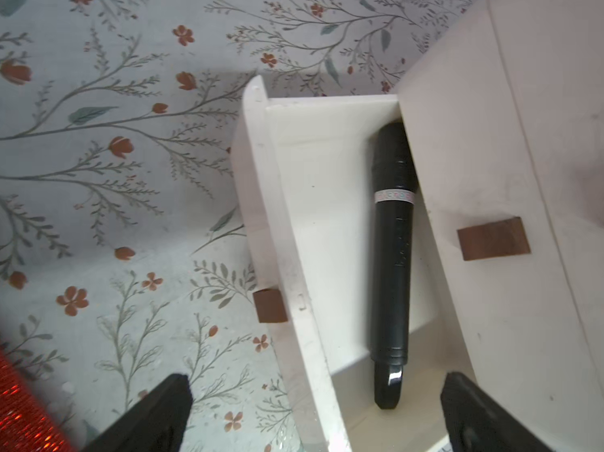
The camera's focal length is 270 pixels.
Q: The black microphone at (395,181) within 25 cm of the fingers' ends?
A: Yes.
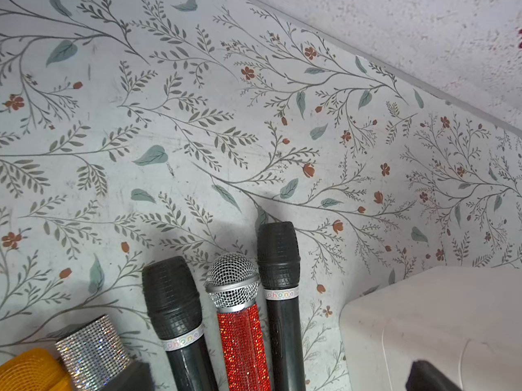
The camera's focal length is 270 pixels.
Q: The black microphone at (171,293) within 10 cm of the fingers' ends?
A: No.
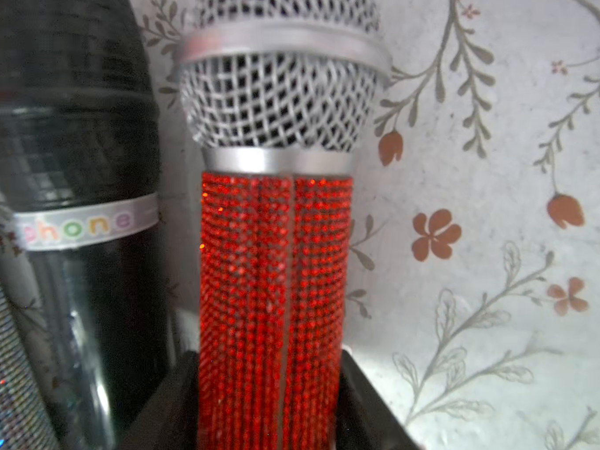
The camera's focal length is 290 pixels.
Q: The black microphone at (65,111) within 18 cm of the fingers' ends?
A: Yes.
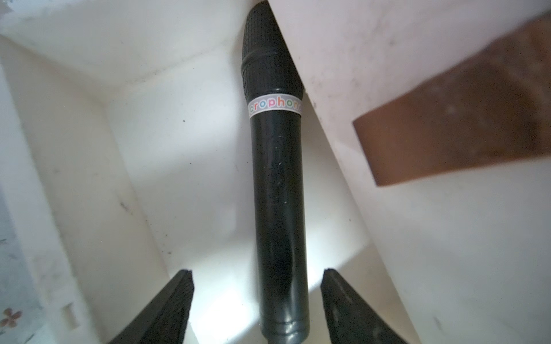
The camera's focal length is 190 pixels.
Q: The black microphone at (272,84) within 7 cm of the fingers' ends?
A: No.
